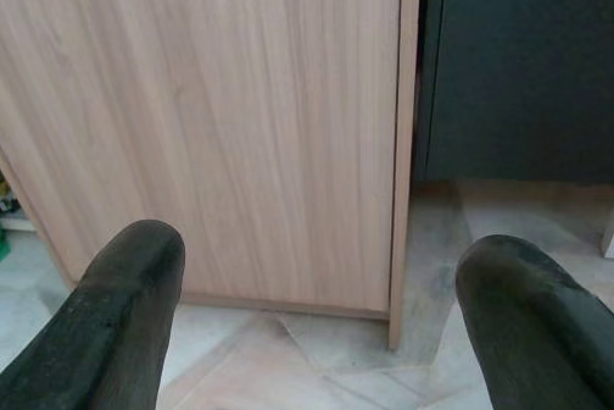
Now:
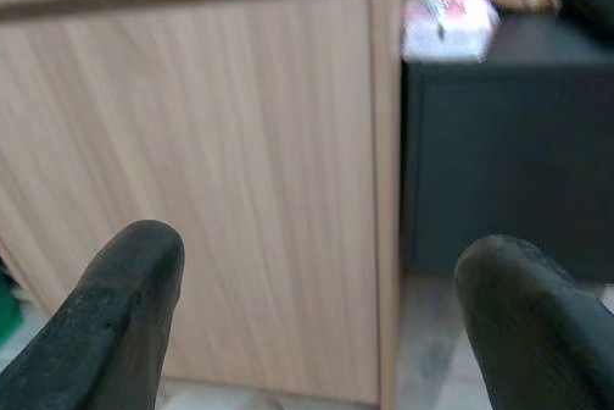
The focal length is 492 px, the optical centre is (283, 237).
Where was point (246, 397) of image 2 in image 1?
[246, 317]
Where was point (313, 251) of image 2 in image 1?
[325, 115]
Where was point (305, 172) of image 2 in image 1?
[319, 10]
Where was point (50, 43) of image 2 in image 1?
out of view
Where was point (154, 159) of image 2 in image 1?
[154, 3]
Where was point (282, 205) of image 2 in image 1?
[292, 56]
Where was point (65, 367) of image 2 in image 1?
on the gripper
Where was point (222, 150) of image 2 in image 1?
out of view
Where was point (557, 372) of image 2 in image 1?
on the gripper
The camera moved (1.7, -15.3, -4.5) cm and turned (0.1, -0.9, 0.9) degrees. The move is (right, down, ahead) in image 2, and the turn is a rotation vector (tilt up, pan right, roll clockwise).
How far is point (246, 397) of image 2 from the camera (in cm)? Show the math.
In image 1: (246, 317)
Lens distortion: small
Without the rotation = (246, 317) rotated by (-0.1, 0.9, -0.9) degrees = (255, 318)
Disparity in y = 318 - 397 = -79 px
Pixels from centre = 318 - 237 = 81 px
Depth = (focal length * move down - pixels from centre * move ahead) / disparity = (492 * (-15.3) - 81 * (-4.5)) / (-79) = (-7527.6 - (-364.5)) / (-79) = -7163.1 / (-79) = 90.7 cm
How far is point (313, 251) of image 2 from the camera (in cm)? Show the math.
In image 1: (325, 115)
Lens distortion: small
Without the rotation = (325, 115) rotated by (-0.1, 0.9, -0.9) degrees = (331, 115)
Disparity in y = 115 - 251 = -136 px
Pixels from centre = 115 - 237 = -122 px
Depth = (focal length * move down - pixels from centre * move ahead) / disparity = (492 * (-15.3) - (-122) * (-4.5)) / (-136) = (-7527.6 - 549) / (-136) = -8076.6 / (-136) = 59.4 cm
